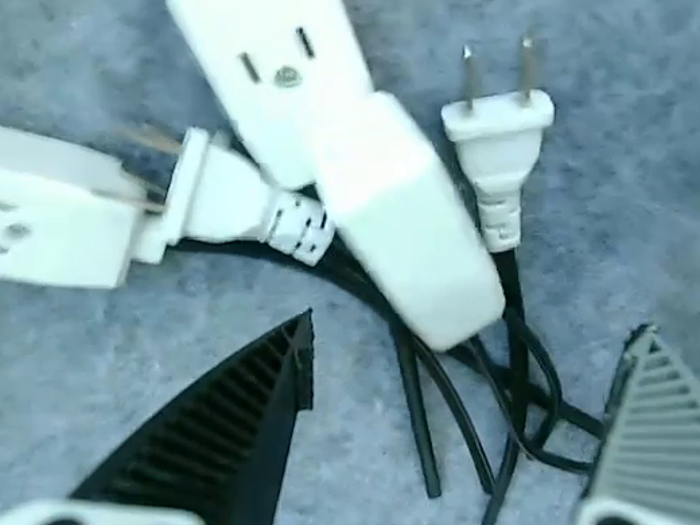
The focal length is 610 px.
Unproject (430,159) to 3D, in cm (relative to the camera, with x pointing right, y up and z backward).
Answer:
(1.5, 2.0, -11.6)

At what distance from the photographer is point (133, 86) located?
14.0 centimetres

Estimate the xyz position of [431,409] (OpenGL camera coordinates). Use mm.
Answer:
(26, -47, -195)

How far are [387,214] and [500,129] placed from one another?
3.6 cm

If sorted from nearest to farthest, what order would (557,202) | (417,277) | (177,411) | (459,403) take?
(177,411), (417,277), (557,202), (459,403)

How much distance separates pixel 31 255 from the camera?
13.9 cm

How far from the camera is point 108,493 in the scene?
0.268 ft

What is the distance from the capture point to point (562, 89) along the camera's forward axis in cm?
14.2

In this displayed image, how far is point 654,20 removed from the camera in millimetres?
134

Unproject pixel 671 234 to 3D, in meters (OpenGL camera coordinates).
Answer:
(0.085, 0.007, -0.163)

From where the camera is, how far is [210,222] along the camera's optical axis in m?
0.132

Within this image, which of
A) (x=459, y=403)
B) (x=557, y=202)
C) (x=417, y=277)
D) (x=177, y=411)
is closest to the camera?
(x=177, y=411)

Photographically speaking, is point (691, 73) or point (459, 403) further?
point (459, 403)

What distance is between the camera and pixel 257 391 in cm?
10.6

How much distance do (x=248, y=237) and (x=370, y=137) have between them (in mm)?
42

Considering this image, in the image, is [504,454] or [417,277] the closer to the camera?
[417,277]

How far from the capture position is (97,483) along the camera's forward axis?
0.083 m

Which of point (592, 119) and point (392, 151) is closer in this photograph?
point (392, 151)

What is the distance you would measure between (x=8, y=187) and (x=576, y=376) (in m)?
0.162

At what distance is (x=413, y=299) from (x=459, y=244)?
0.016 meters

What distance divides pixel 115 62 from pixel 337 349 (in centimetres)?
9.7

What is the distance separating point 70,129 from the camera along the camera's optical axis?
0.145m

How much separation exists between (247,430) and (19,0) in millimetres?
105
